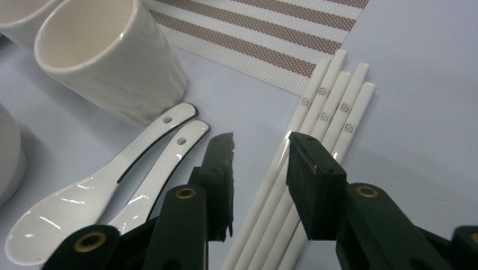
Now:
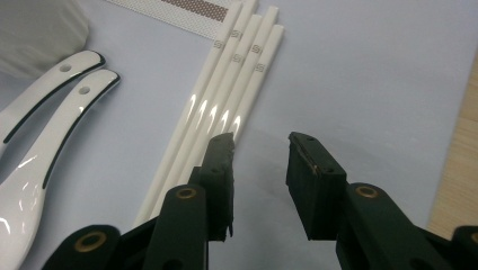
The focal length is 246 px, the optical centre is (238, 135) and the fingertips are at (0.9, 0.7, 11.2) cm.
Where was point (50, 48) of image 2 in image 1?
[157, 103]
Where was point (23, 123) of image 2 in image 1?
[132, 166]
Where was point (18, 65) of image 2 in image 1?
[132, 116]
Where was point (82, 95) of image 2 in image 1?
[180, 145]
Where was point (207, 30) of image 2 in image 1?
[293, 86]
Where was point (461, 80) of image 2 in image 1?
out of view
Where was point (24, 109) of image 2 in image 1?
[134, 154]
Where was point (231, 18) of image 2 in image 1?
[319, 75]
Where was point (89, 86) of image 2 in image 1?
[185, 136]
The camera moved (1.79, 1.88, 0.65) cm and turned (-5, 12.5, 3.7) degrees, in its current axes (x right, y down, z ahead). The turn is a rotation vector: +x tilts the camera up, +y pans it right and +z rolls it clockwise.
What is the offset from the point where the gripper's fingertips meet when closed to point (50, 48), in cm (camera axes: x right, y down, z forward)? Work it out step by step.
Same point in image 1: (157, 103)
Lens distortion: small
With the camera's turn undone = (157, 103) rotated by (5, -12.5, -3.7) degrees = (87, 84)
Shift in x = 87 - 50 = 37 px
Pixels from centre = 87 - 238 = -151 px
Depth = (focal length * move right - pixels from centre * move ahead) / shift = (246 * 1.79 - (-151) * 0.65) / 37 = (440.34 - (-98.15)) / 37 = 538.49 / 37 = 14.6 cm
Right of the camera = (x - centre x) * depth / focal length = (50 - 238) * 14.6 / 246 = -11.2 cm
Down from the camera = (y - centre y) * depth / focal length = (48 - 135) * 14.6 / 246 = -5.2 cm
From the fingertips = (right, down, depth) - fingertips = (-11.2, -5.2, 14.6) - (0.9, 0.7, 11.2) = (-12.1, -5.9, 3.4) cm
Between the fingers? no
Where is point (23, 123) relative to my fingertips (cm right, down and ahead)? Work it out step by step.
Same point in image 1: (132, 166)
Lens distortion: small
With the camera's turn undone = (132, 166) rotated by (5, -12.5, -3.7) degrees = (64, 156)
Shift in x = 64 - 23 = 41 px
Pixels from centre = 64 - 238 = -174 px
Depth = (focal length * move right - pixels from centre * move ahead) / shift = (246 * 1.79 - (-174) * 0.65) / 41 = (440.34 - (-113.1)) / 41 = 553.44 / 41 = 13.5 cm
Right of the camera ≈ -12.0 cm
Down from the camera ≈ -0.7 cm
From the fingertips = (right, down, depth) - fingertips = (-12.0, -0.7, 13.5) - (0.9, 0.7, 11.2) = (-12.9, -1.4, 2.3) cm
Between the fingers? no
